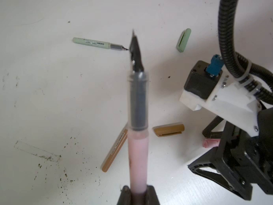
Q1. how much to move the arm left or right and up or down so it lines up with the green pen at (97, 43)
Give it in centimetres.
A1. Left by 9 centimetres; up by 9 centimetres.

Q2. from the fingertips, is the pink pen at (137, 147) under 2 centimetres away
Return a boolean.
A2. False

Q3. Distance the end effector must still advance to draw level with the green pen at (97, 43)? Give it in centimetres.
A3. 26 centimetres.

